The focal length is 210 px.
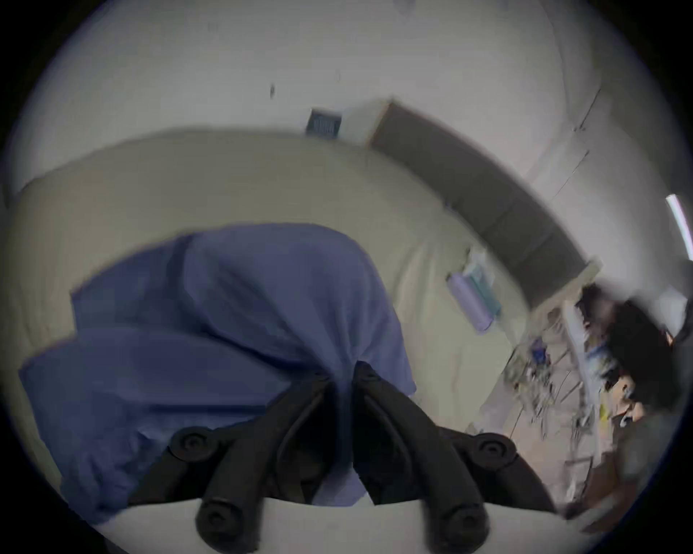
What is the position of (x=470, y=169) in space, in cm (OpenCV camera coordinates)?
(45.0, -38.9, 58.9)

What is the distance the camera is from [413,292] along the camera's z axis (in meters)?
0.351

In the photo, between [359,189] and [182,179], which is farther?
[359,189]

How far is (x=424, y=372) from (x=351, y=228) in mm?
282

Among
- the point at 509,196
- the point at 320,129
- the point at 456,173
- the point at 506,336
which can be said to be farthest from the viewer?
the point at 320,129

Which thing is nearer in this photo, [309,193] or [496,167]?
[309,193]

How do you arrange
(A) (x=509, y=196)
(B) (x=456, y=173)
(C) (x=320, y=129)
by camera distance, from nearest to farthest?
(A) (x=509, y=196) → (B) (x=456, y=173) → (C) (x=320, y=129)

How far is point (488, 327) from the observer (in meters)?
0.396

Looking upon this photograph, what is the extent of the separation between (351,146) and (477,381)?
2.989 feet

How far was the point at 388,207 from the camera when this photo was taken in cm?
50.3

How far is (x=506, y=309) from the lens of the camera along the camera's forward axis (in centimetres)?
46.6

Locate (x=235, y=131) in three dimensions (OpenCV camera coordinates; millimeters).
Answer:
(-386, -508, 526)

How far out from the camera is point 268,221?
312 mm

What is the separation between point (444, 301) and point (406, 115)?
895 millimetres

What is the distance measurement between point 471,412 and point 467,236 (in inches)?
20.89

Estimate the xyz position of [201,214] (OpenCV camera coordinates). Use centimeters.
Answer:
(-23.0, -9.9, 26.2)

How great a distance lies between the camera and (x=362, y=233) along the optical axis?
0.391 m

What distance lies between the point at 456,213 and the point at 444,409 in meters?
0.656

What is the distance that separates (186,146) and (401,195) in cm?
64.7

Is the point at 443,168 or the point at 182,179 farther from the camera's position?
the point at 443,168

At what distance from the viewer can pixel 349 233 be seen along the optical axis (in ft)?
1.234

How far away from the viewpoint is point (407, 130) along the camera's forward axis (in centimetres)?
76.2

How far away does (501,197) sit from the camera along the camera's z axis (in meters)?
0.528
